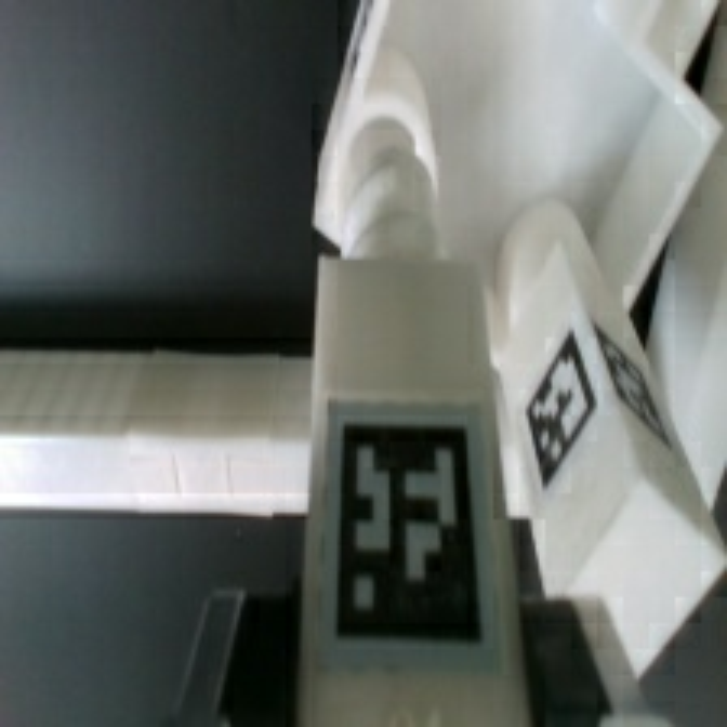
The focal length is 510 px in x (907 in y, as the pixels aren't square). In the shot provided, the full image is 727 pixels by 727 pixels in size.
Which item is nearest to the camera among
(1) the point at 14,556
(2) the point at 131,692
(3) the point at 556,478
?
(3) the point at 556,478

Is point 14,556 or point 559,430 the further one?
point 14,556

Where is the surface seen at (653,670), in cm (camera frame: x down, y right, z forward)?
(9.6, 15.5, 28.0)

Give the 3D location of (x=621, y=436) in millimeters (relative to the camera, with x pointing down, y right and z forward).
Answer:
(11, 61, 123)

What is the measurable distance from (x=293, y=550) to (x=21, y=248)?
13.3cm

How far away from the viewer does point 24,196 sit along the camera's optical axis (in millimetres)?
187

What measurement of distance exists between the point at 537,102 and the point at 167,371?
150 millimetres

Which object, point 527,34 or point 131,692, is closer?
point 527,34

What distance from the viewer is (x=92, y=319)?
0.673 ft

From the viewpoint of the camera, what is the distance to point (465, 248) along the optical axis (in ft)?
0.633

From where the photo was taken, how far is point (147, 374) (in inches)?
7.97

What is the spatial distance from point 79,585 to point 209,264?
13.0cm

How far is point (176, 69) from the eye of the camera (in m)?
0.173

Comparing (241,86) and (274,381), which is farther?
(274,381)

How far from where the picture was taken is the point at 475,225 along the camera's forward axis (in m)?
0.190

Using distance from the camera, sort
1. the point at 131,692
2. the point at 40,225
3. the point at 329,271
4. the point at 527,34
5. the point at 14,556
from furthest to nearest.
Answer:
1. the point at 131,692
2. the point at 14,556
3. the point at 40,225
4. the point at 527,34
5. the point at 329,271

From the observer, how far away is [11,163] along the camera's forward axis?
183 millimetres

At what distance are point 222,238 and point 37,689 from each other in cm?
20.1

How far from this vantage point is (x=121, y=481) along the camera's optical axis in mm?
192

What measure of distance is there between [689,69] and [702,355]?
0.182ft

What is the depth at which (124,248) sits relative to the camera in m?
0.195

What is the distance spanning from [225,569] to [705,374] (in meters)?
0.210

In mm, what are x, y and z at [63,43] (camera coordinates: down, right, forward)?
(-58, -101, 170)
